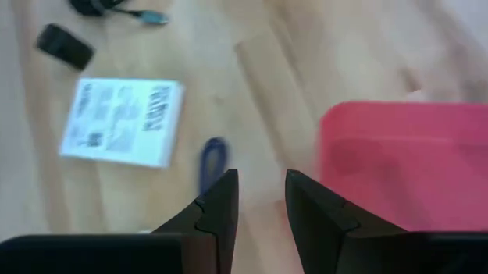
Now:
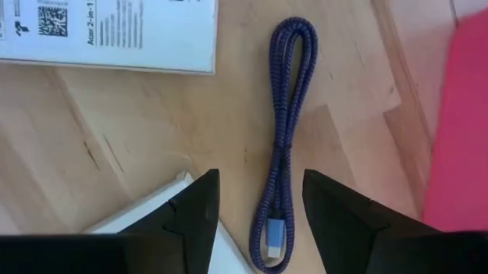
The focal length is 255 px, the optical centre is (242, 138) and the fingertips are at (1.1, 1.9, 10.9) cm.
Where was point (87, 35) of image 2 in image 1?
[106, 146]
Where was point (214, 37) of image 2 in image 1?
[164, 148]
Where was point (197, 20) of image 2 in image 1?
[154, 140]
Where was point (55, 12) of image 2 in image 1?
[97, 136]
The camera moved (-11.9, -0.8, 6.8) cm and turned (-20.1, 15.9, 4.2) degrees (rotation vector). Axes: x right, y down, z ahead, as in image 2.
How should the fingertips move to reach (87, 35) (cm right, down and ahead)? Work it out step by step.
In image 1: (106, 146)
Lens distortion: small
Without the rotation = (106, 146) rotated by (20.1, -15.9, -4.2) degrees = (-18, 60)
Parallax in x = -18 - 87 = -105 px
Pixels from centre = -18 - 242 = -260 px
Depth = (focal length × move right - pixels from centre × move ahead) / parallax = (255 × (-11.9) - (-260) × 6.8) / (-105) = (-3034.5 - (-1768)) / (-105) = -1266.5 / (-105) = 12.1 cm
Right of the camera = (x - centre x) × depth / focal length = (87 - 242) × 12.1 / 255 = -7.4 cm
Down from the camera = (y - centre y) × depth / focal length = (35 - 138) × 12.1 / 255 = -4.9 cm
From the fingertips = (right, down, depth) - fingertips = (-7.4, -4.9, 12.1) - (1.1, 1.9, 10.9) = (-8.5, -6.8, 1.2) cm
Between the fingers? no
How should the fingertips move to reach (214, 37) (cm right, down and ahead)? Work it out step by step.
In image 1: (164, 148)
Lens distortion: small
Without the rotation = (164, 148) rotated by (20.1, -15.9, -4.2) degrees = (67, 60)
Parallax in x = 67 - 214 = -147 px
Pixels from centre = 67 - 242 = -175 px
Depth = (focal length × move right - pixels from centre × move ahead) / parallax = (255 × (-11.9) - (-175) × 6.8) / (-147) = (-3034.5 - (-1190)) / (-147) = -1844.5 / (-147) = 12.5 cm
Right of the camera = (x - centre x) × depth / focal length = (214 - 242) × 12.5 / 255 = -1.4 cm
Down from the camera = (y - centre y) × depth / focal length = (37 - 138) × 12.5 / 255 = -5.0 cm
From the fingertips = (right, down, depth) - fingertips = (-1.4, -5.0, 12.5) - (1.1, 1.9, 10.9) = (-2.5, -6.9, 1.6) cm
Between the fingers? no
